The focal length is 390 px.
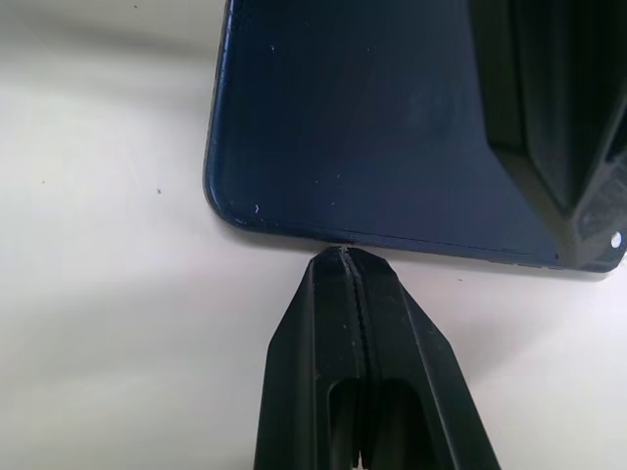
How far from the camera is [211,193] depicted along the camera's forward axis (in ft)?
0.29

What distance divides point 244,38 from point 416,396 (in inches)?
3.29

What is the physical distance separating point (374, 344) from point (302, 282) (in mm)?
22

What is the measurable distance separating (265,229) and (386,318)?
0.129 feet

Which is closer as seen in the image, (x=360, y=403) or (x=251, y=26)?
(x=360, y=403)

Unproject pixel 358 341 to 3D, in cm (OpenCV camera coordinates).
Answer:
(0.8, 1.7, 6.1)

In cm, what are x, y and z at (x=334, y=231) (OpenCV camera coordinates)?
(0.7, -0.1, 9.9)

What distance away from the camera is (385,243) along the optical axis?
0.347 ft

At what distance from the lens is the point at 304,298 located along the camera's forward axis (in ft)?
0.23

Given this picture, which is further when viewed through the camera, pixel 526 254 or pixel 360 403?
pixel 526 254

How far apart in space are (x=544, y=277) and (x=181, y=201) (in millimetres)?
120

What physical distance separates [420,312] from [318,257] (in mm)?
26

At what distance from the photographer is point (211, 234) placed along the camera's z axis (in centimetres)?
9.5

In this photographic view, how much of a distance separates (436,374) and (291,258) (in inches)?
1.88

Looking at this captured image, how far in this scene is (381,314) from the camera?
0.07 meters

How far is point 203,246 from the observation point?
98 millimetres

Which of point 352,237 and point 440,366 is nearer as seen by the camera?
point 440,366

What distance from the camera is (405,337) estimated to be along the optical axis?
0.207 ft

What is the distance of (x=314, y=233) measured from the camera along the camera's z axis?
0.10 m

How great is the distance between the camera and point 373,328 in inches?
2.51

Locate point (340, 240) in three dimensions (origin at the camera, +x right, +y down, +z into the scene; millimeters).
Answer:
(8, 2, 100)
